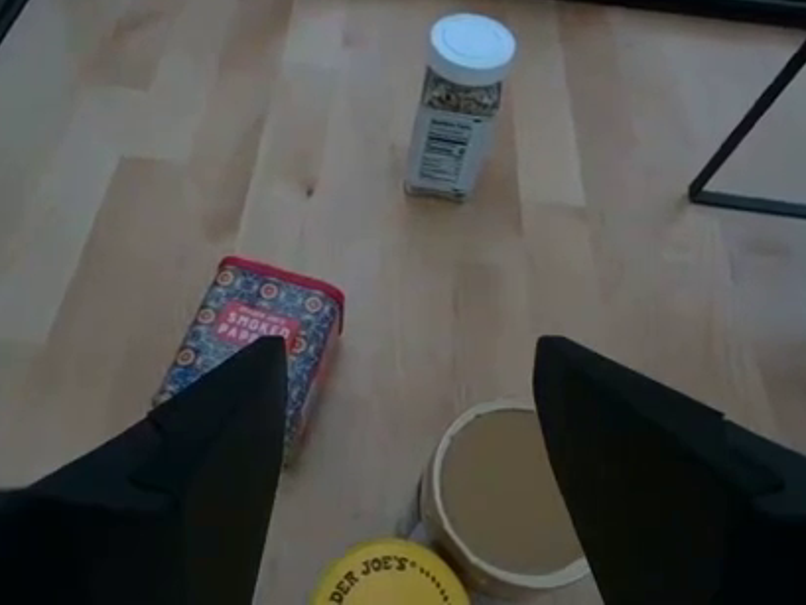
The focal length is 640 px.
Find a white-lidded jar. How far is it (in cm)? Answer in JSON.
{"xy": [470, 40], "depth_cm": 33.0}
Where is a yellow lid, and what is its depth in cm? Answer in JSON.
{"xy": [391, 572], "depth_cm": 18.3}
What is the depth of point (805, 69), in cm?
51.2
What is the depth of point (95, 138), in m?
0.42
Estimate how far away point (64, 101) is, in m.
0.44
